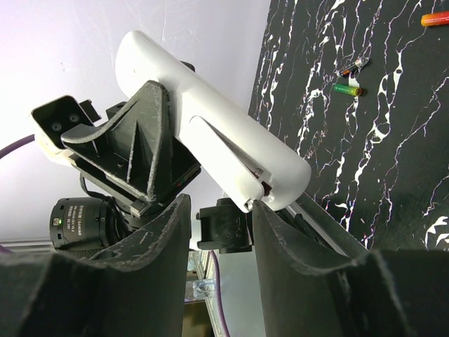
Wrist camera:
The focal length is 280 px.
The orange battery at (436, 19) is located 274 millimetres from the end effector's fingertips.
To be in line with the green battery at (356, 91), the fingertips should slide 164 millimetres right.
